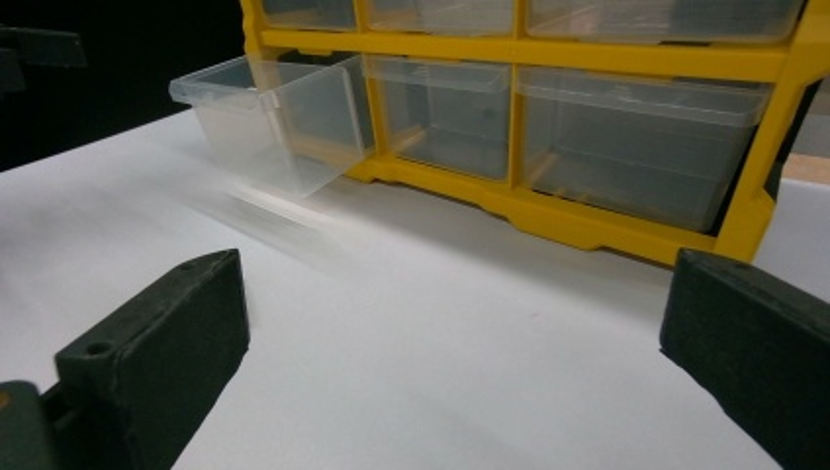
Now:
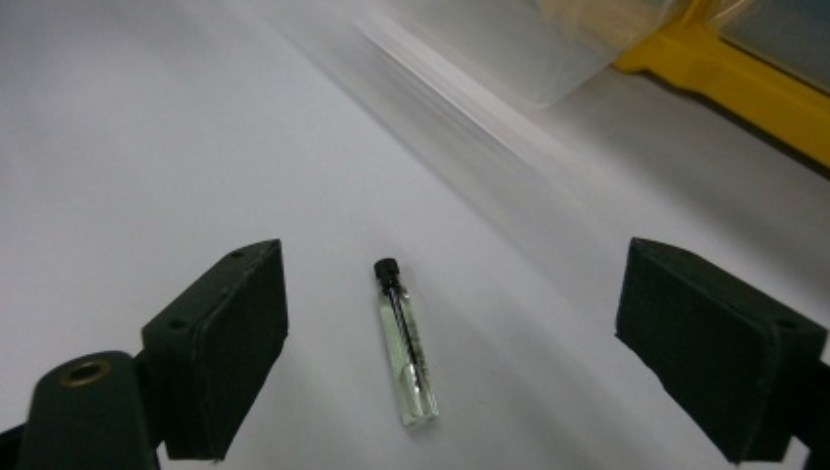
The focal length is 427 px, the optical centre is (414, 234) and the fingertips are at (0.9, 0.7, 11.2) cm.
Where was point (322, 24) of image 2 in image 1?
[207, 195]
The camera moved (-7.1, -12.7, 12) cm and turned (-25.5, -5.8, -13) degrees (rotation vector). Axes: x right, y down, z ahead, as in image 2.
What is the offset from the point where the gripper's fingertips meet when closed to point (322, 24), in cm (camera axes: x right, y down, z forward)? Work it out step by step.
Match in image 1: (207, 195)
Lens distortion: small
Without the rotation = (207, 195) rotated by (25.5, 5.8, 13) degrees = (266, -62)
Parallax in y = -62 - 24 = -86 px
Pixels from centre = -62 - 234 = -296 px
Depth = (focal length × move down - pixels from centre × move ahead) / parallax = (427 × (-12.7) - (-296) × 12) / (-86) = (-5422.9 - (-3552)) / (-86) = -1870.9 / (-86) = 21.8 cm
Right of the camera = (x - centre x) × depth / focal length = (322 - 414) × 21.8 / 427 = -4.7 cm
Down from the camera = (y - centre y) × depth / focal length = (24 - 234) × 21.8 / 427 = -10.7 cm
Offset = (right, down, depth) - fingertips = (-4.7, -10.7, 21.8) - (0.9, 0.7, 11.2) = (-5.6, -11.4, 10.6) cm
Between the fingers? no
